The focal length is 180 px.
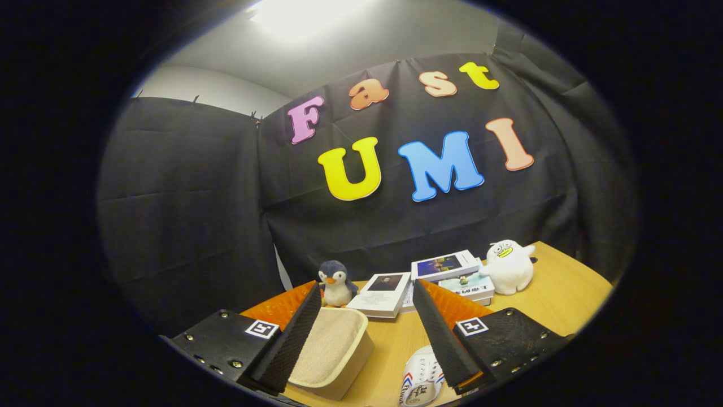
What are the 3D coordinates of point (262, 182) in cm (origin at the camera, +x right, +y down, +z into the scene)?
(-68.6, -21.5, 107.8)

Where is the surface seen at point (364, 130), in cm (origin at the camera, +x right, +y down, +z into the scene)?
(-1.2, -48.8, 89.8)

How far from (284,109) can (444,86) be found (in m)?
1.056

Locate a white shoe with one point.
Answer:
(421, 384)

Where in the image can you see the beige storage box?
[333, 353]

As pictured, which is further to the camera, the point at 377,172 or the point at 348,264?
the point at 348,264

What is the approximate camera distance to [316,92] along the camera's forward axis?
37.86 inches

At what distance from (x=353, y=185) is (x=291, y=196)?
1.378ft

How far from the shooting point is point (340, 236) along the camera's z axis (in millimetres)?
1007

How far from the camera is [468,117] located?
0.707 m

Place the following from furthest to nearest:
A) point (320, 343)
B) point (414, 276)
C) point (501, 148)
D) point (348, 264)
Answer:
point (348, 264)
point (501, 148)
point (414, 276)
point (320, 343)

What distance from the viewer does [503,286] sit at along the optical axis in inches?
15.62

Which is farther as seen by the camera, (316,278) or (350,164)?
(316,278)

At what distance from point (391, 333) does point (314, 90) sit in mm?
1502

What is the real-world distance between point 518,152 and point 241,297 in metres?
1.682

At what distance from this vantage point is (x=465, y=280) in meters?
0.491

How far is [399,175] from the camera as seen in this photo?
86.7 centimetres

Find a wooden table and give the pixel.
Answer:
(565, 299)

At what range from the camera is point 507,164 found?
0.672m

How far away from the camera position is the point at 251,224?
0.959 meters
